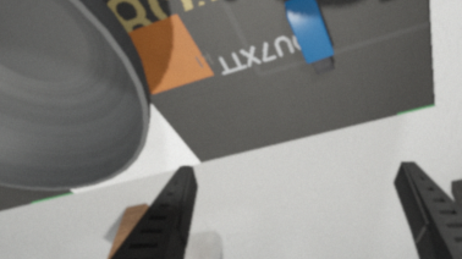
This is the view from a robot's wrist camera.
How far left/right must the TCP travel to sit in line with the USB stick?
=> right: 15 millimeters
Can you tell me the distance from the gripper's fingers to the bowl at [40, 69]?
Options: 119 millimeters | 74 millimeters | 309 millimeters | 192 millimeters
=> 192 millimeters
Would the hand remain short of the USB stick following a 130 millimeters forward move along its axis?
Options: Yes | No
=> No
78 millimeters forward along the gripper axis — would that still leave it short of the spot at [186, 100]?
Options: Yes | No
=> Yes
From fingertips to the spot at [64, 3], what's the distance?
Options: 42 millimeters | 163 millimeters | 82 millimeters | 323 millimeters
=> 163 millimeters
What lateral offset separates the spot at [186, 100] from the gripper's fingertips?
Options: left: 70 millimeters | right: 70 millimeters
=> left: 70 millimeters
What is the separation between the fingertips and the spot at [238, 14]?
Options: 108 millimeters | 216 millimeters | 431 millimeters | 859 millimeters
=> 108 millimeters
